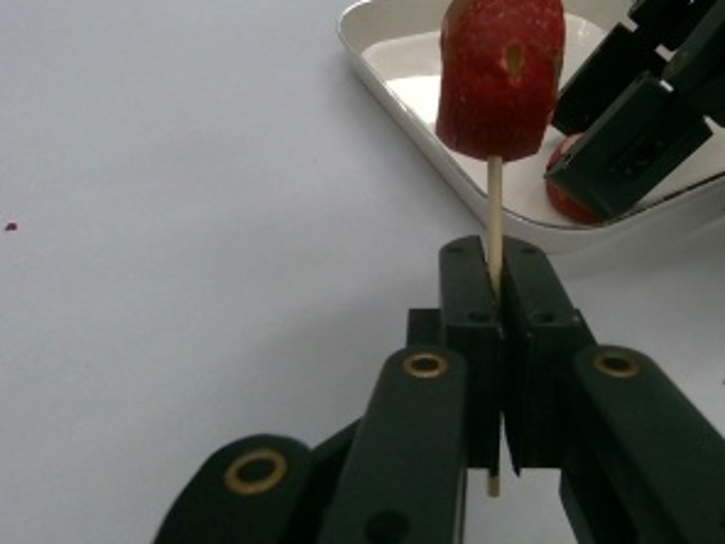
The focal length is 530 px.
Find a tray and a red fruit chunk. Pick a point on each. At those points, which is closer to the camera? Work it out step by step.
Tray: at (390, 23), depth ≈ 23.7 cm
Red fruit chunk: at (505, 15), depth ≈ 7.2 cm
Compare the depths: 7.2 < 23.7
Answer: red fruit chunk
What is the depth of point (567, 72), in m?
0.241
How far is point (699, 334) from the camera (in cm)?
15.5
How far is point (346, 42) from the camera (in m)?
0.204
